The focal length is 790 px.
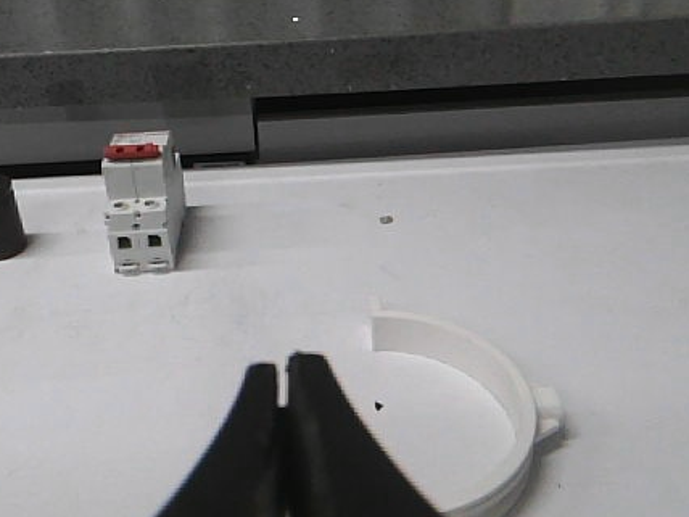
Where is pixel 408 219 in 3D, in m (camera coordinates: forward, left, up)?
(0.510, -0.040, 0.025)

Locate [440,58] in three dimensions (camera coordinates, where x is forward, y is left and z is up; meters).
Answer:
(0.525, -0.063, 0.132)

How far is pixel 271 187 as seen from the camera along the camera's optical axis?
0.549 m

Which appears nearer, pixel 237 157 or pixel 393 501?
pixel 393 501

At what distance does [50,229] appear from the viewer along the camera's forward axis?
507 millimetres

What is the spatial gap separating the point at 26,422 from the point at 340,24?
32.9 centimetres

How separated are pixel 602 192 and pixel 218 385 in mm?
293

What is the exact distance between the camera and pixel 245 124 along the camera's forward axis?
1.846 feet

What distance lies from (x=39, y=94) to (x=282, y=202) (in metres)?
0.181

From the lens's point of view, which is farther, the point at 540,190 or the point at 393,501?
the point at 540,190

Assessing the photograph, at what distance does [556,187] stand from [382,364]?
0.700ft

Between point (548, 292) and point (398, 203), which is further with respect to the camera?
point (398, 203)

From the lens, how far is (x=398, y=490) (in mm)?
81

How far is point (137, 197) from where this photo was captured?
450 millimetres

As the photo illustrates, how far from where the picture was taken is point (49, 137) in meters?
0.559

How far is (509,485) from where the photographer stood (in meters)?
0.312

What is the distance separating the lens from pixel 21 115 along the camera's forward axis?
0.547m

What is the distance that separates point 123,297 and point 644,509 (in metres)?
0.278

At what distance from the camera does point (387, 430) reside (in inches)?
14.08

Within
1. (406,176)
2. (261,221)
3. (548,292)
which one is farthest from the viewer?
(406,176)

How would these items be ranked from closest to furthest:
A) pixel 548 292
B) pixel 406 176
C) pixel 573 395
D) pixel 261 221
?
pixel 573 395 → pixel 548 292 → pixel 261 221 → pixel 406 176

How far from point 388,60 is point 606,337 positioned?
8.96 inches

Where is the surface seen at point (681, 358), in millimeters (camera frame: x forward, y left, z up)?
(396, -158, -46)
